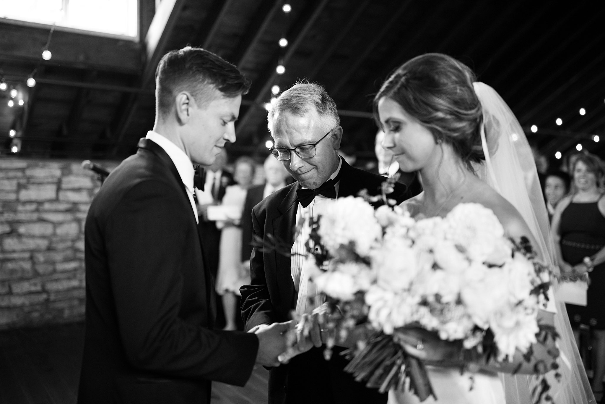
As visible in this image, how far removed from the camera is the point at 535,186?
2057mm

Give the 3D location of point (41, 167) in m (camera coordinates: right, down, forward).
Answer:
(-3.26, -0.43, 6.47)

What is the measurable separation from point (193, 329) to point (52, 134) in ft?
20.1

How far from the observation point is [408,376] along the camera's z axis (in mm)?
1356

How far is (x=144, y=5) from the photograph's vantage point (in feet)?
20.6

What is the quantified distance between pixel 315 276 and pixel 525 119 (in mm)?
9388

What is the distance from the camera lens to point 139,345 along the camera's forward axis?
1354 mm

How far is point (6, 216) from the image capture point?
6.18 metres

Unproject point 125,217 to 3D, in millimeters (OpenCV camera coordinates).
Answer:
(-469, 40, 1367)

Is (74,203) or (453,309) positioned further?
(74,203)

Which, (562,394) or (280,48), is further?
(280,48)

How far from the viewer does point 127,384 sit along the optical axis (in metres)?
1.45

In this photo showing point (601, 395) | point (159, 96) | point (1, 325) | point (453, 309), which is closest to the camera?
point (453, 309)

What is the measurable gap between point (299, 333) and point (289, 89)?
104 centimetres

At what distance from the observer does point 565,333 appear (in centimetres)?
185

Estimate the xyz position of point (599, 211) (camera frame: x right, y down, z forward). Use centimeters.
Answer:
(263, 8, 458)

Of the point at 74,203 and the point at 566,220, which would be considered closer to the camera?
the point at 566,220

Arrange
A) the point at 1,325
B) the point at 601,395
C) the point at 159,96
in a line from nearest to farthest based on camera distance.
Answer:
1. the point at 159,96
2. the point at 601,395
3. the point at 1,325

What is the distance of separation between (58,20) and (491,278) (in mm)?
5939

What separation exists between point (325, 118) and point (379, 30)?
212 inches

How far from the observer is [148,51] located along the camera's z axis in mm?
6117

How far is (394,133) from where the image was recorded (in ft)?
5.47

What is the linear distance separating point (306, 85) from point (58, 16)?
479 centimetres
